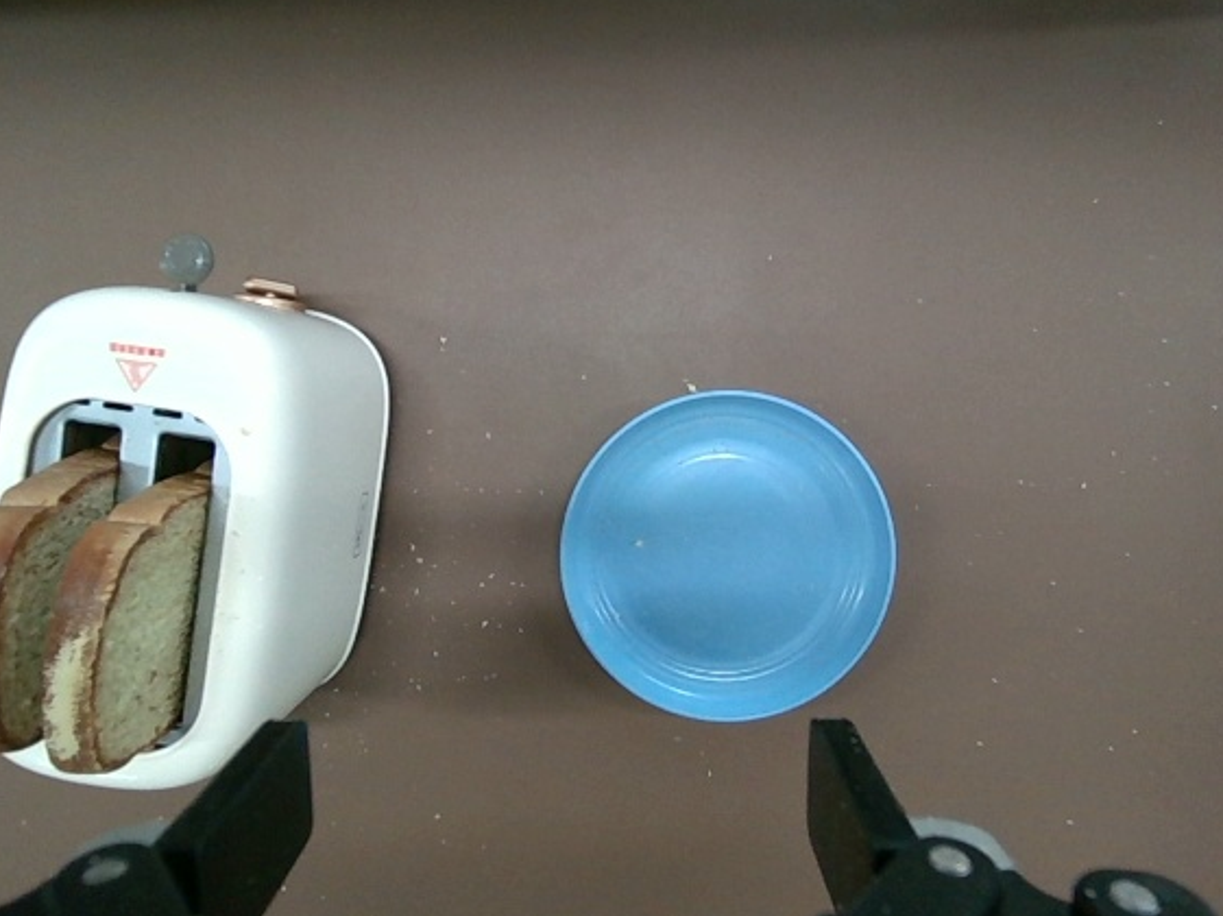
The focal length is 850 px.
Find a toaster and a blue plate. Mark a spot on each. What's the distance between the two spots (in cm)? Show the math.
Toaster: at (256, 384), depth ≈ 36.2 cm
Blue plate: at (727, 539), depth ≈ 51.8 cm
Offset across the image ≈ 24.0 cm
Depth offset = 51.8 − 36.2 = 15.6 cm
Distance = √(offset across the image² + depth offset²) = √(24.0² + 15.6²) = 28.6 cm
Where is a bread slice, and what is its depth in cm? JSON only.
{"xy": [1, 583], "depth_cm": 29.7}
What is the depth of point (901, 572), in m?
0.526
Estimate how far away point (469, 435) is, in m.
0.522
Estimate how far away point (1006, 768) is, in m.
0.531
